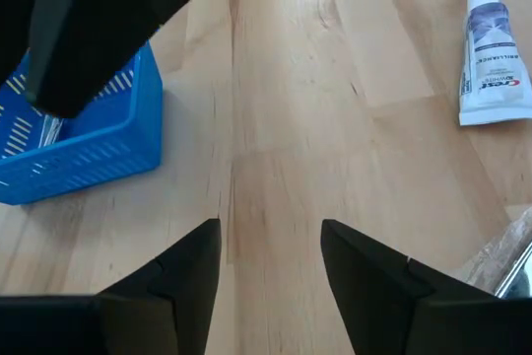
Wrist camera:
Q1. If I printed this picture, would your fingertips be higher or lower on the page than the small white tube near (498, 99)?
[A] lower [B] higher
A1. [A]

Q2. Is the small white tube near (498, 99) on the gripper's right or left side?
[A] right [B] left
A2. [A]

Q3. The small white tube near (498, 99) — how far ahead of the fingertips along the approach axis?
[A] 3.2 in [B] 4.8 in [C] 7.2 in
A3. [A]

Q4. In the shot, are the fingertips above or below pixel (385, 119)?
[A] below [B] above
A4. [A]

